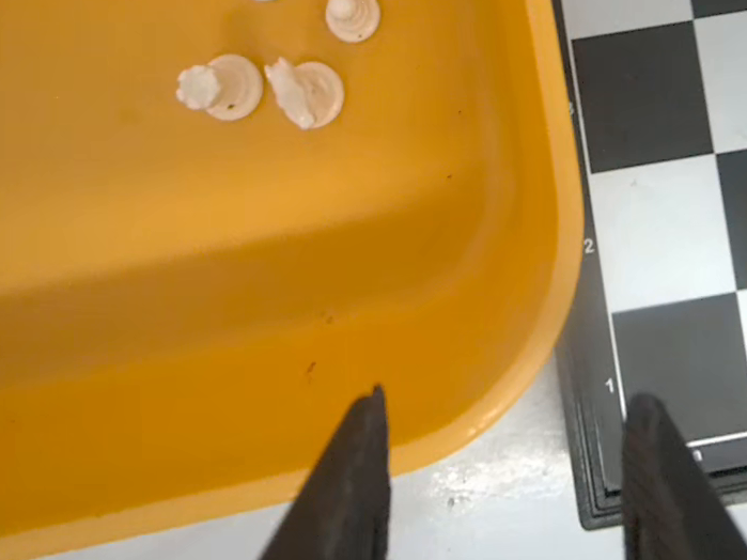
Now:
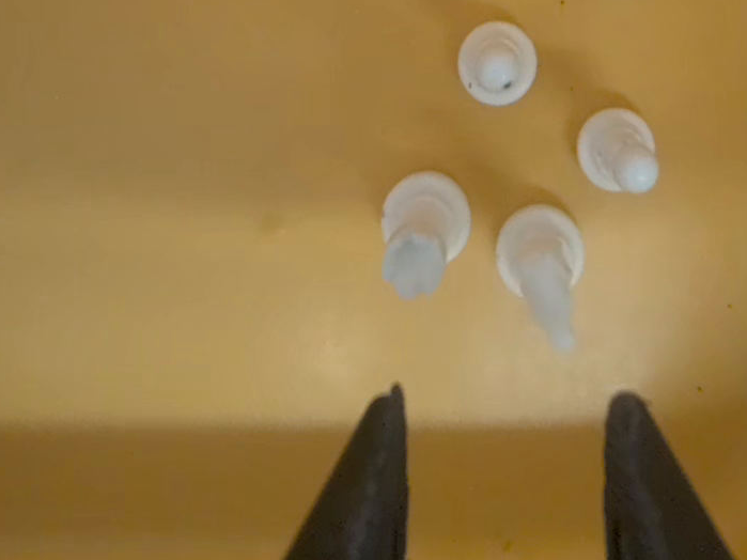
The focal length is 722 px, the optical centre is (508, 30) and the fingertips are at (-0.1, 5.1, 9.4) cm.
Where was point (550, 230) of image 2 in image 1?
[318, 78]
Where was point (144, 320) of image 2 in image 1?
[49, 205]
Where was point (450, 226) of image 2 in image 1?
[249, 90]
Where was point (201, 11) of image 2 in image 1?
out of view
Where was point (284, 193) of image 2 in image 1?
[136, 94]
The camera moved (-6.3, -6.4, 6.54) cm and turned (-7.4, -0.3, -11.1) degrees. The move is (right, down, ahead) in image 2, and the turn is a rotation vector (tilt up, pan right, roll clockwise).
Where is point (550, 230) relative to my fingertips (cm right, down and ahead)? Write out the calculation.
Match in image 1: (318, 78)
Lens distortion: small
Without the rotation = (318, 78) rotated by (7.4, 0.3, 11.1) degrees = (325, -52)
Disparity in y = -52 - 230 = -282 px
Pixels from centre = -52 - 30 = -82 px
Depth = (focal length · move down - pixels from centre · move ahead) / disparity = (722 · (-6.4) - (-82) · 6.54) / (-282) = (-4620.8 - (-536.28)) / (-282) = -4084.52 / (-282) = 14.5 cm
Right of the camera ≈ 0.8 cm
Down from the camera ≈ 3.8 cm
Offset = (right, down, depth) - fingertips = (0.8, 3.8, 14.5) - (-0.1, 5.1, 9.4) = (0.9, -1.3, 5.1) cm
Between the fingers? no
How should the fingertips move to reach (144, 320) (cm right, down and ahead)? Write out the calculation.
Match in image 1: (49, 205)
Lens distortion: small
Without the rotation = (49, 205) rotated by (7.4, 0.3, 11.1) degrees = (45, 20)
Disparity in y = 20 - 320 = -300 px
Pixels from centre = 20 - 30 = -10 px
Depth = (focal length · move down - pixels from centre · move ahead) / disparity = (722 · (-6.4) - (-10) · 6.54) / (-300) = (-4620.8 - (-65.4)) / (-300) = -4555.4 / (-300) = 15.2 cm
Right of the camera ≈ -7.7 cm
Down from the camera ≈ 5.7 cm
Offset = (right, down, depth) - fingertips = (-7.7, 5.7, 15.2) - (-0.1, 5.1, 9.4) = (-7.6, 0.6, 5.8) cm
Between the fingers? no
